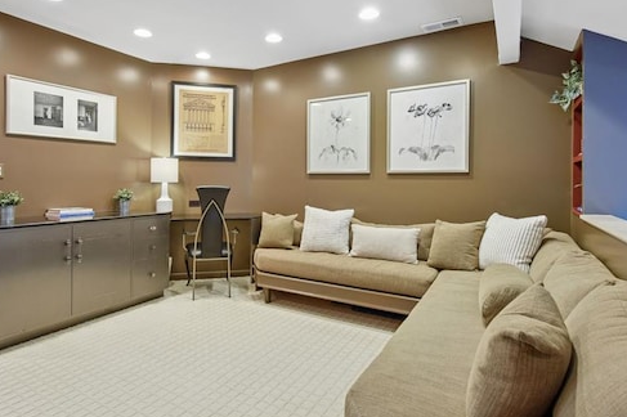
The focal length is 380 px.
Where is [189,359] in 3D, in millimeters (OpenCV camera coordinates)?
(-887, 1070, 2692)

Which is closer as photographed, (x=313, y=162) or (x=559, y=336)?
(x=559, y=336)

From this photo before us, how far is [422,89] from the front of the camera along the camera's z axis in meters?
3.90

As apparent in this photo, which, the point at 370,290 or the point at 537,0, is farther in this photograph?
the point at 370,290

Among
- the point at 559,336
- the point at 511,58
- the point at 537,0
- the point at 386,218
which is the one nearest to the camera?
the point at 559,336

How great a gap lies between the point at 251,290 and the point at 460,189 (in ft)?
8.20

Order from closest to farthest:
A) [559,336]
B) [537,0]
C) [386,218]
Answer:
[559,336] → [537,0] → [386,218]

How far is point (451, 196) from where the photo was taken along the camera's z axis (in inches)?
153

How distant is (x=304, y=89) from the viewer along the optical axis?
4577mm

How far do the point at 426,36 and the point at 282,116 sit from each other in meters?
1.86

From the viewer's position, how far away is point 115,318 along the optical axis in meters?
3.42

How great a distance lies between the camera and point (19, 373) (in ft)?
7.87

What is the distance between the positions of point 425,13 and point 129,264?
3.64 m

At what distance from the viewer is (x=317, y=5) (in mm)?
3117

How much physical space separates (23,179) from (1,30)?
134 centimetres

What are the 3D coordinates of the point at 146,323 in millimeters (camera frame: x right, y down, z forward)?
(-1496, 1019, 3310)

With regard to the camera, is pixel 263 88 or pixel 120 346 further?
pixel 263 88

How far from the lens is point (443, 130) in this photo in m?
3.85

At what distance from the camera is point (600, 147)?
2927 millimetres

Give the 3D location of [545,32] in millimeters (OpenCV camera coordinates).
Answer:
(1906, -1466, 3232)

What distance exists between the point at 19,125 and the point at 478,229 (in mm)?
4241

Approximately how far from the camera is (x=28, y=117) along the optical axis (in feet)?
10.7

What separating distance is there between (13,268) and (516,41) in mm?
4294
